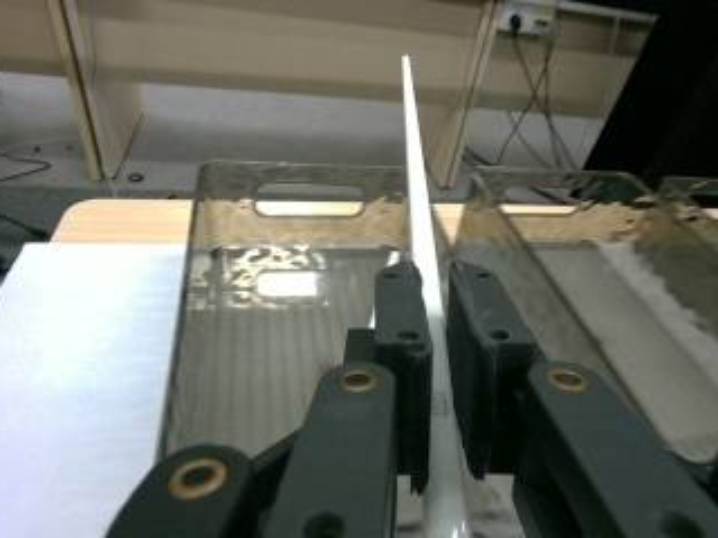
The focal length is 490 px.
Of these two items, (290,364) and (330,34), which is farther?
(330,34)

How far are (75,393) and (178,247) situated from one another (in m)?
0.14

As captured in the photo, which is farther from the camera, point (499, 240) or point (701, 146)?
point (701, 146)

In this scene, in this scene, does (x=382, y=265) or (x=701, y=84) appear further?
(x=701, y=84)

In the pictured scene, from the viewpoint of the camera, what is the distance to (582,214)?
1.438 ft

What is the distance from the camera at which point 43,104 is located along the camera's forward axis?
2041 mm

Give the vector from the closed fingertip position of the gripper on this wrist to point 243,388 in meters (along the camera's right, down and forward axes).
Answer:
(-0.085, 0.063, 0.178)

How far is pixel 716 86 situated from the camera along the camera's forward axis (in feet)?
3.72

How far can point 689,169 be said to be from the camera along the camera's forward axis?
1.26 meters

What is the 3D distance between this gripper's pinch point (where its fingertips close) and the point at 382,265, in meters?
0.28

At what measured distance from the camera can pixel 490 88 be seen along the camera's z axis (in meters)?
1.63

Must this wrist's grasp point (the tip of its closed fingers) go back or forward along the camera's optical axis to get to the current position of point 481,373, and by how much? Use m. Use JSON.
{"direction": "back", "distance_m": 0.040}

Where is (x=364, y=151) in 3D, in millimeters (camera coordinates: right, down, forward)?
(27, -498, 2065)

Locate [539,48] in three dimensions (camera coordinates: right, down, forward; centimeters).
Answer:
(59.2, -72.3, 155.0)

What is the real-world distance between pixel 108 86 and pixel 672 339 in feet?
5.87

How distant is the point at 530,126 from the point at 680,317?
167.8 cm

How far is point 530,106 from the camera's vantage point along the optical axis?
5.527 feet

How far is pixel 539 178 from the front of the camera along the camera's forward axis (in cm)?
40.6

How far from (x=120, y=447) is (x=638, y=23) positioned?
6.112ft

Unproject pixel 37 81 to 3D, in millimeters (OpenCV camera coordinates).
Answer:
(-1386, -810, 2190)

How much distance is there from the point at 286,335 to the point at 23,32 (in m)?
1.55

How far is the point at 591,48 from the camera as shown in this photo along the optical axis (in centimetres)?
156.2

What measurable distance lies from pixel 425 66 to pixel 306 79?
38.6 cm

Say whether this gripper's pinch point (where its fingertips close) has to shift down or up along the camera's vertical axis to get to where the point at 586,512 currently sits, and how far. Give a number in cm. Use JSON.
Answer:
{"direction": "down", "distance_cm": 1.7}

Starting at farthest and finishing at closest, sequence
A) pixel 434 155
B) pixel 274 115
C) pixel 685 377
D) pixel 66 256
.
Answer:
pixel 274 115 > pixel 434 155 > pixel 66 256 > pixel 685 377

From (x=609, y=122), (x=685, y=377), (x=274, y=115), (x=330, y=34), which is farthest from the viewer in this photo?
(x=274, y=115)

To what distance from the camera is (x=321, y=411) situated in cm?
6.1
